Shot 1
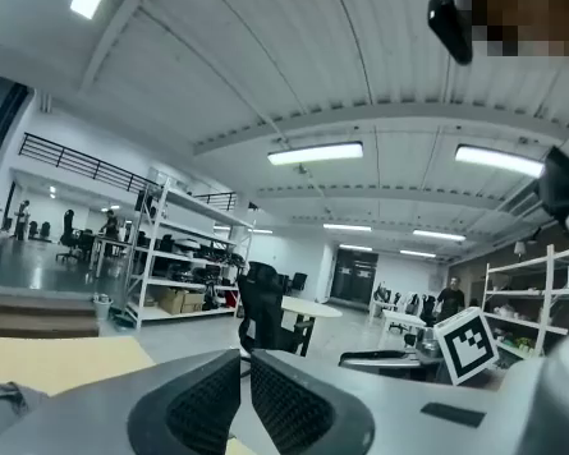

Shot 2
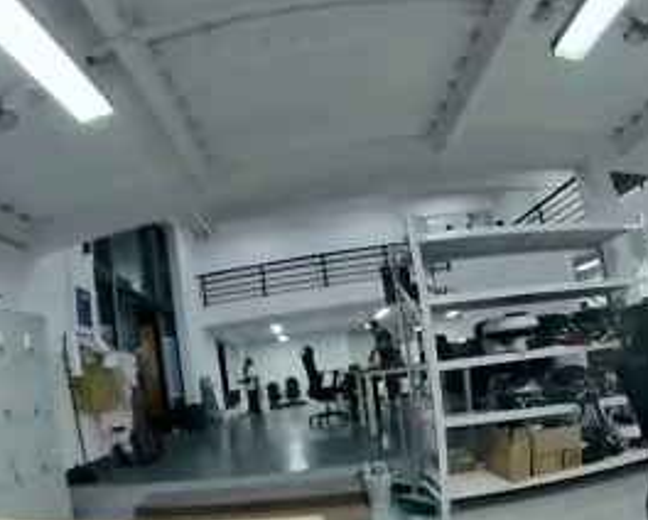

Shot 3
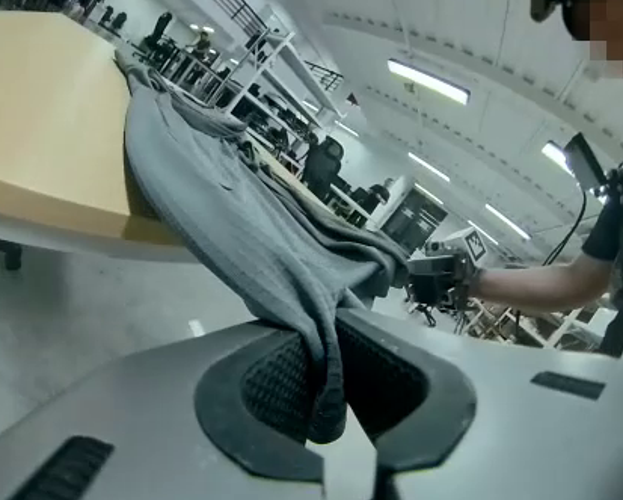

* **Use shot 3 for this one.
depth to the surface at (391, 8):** 5 ft
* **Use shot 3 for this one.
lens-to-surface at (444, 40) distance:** 5 ft
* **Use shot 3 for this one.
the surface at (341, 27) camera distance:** 8 ft
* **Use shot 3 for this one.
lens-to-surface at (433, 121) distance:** 11 ft
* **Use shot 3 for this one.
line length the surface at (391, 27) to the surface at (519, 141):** 8 ft
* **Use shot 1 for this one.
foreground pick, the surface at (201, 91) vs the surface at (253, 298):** the surface at (253, 298)
